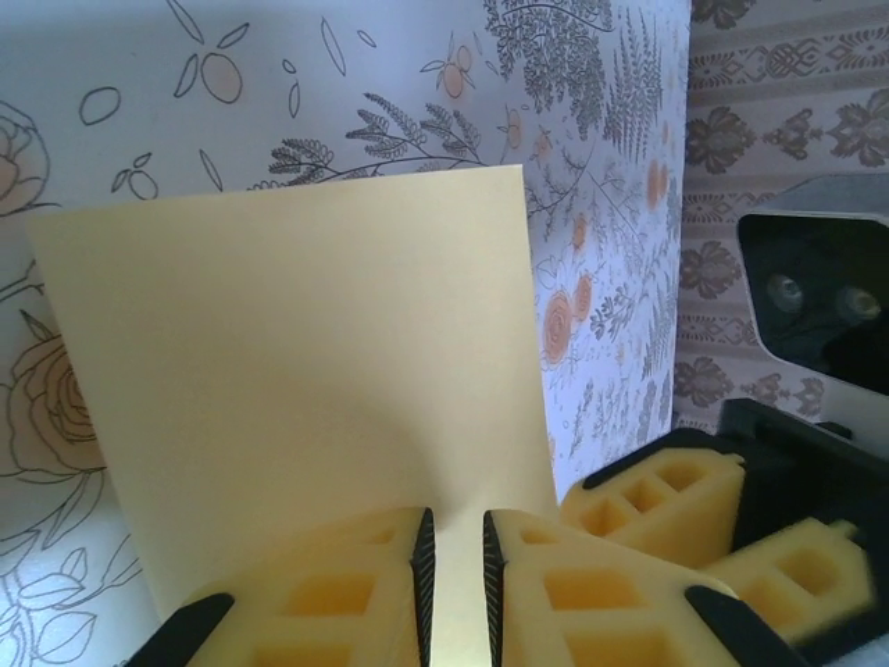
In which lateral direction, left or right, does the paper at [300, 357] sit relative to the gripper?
left

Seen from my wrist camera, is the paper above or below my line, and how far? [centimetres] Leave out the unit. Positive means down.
-3.4

